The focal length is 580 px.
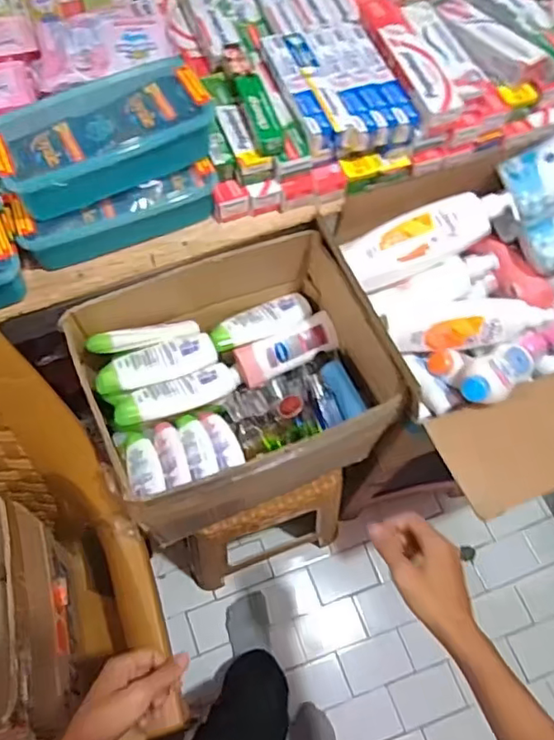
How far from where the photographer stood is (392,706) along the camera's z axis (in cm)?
125.0

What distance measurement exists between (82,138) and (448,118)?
45.0cm

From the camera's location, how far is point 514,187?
811 mm

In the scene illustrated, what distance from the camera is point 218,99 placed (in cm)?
78.3

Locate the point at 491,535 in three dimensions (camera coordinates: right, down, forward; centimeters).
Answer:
(50.5, 39.3, 139.5)

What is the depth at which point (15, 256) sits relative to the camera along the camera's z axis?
66.3 cm

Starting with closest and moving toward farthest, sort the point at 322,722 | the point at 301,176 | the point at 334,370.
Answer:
the point at 301,176
the point at 334,370
the point at 322,722

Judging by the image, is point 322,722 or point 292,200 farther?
point 322,722

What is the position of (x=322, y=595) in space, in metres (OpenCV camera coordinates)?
(0.102, 0.520, 1.324)

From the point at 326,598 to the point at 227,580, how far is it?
23.2cm

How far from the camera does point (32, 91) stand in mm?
766

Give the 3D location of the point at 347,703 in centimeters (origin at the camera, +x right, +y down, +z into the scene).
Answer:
(15.0, 72.4, 125.0)

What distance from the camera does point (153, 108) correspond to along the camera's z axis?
68.0cm

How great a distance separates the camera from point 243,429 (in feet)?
2.689

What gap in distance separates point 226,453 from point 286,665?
0.725m

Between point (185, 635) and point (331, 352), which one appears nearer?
point (331, 352)

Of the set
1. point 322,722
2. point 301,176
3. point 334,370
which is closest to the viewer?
point 301,176

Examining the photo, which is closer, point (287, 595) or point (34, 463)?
point (34, 463)

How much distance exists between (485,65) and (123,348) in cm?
61.9

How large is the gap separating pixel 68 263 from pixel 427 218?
0.485 meters

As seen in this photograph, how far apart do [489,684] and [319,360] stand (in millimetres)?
521

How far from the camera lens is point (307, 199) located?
2.527 feet

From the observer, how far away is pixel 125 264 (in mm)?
751
